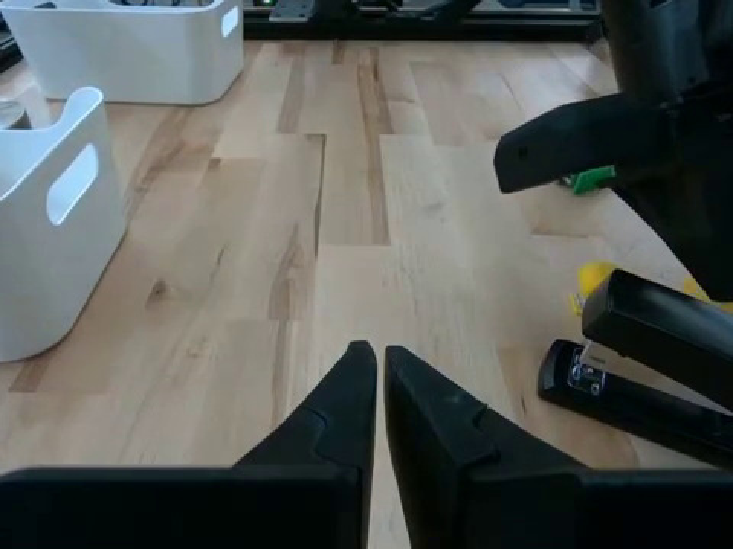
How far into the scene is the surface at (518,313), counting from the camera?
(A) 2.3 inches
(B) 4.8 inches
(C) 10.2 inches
C
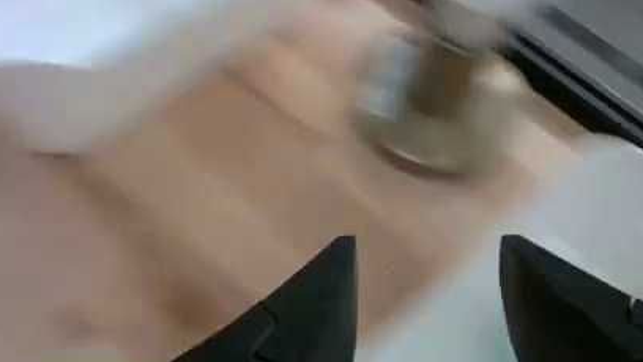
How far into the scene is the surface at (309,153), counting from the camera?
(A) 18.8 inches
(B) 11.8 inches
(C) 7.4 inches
B
